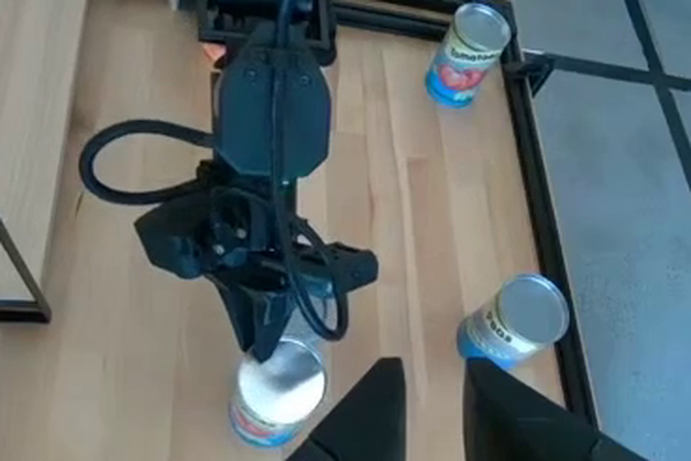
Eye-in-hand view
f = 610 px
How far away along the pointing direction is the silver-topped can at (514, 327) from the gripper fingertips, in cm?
Approx. 39.0cm
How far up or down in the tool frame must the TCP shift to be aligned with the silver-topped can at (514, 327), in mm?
Down: 166mm
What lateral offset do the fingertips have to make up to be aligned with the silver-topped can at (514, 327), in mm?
Right: 118mm
